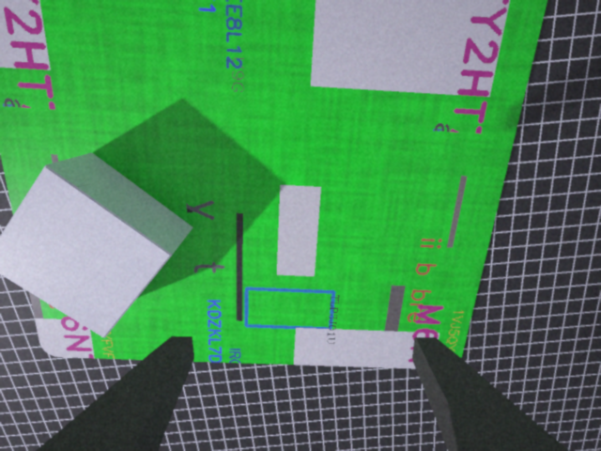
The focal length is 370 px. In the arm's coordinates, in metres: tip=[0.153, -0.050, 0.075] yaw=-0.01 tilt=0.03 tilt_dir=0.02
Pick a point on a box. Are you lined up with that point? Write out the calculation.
Box: at (88, 241)
Spot straight below the gripper: (298, 239)
Gap right in the image ~ -0.109 m
Gap up in the image ~ 0.018 m
Image right, in the arm's axes = (cos(yaw), sin(yaw)) = (cos(-0.01), sin(-0.01)) = (1.000, -0.010)
Image up, in the arm's axes = (-sin(yaw), cos(yaw)) = (0.010, 1.000)
Move = gap right * image right + gap up * image up = -0.109 * (1.000, -0.010) + 0.018 * (0.010, 1.000) = (-0.109, 0.019) m
Goal = tip + move = (0.153, -0.050) + (-0.109, 0.019) = (0.044, -0.031) m
Length of the move = sqrt((-0.109)**2 + 0.019**2) = 0.111 m
Lined up (within 0.02 m)? 0.111 >= 0.02, so no
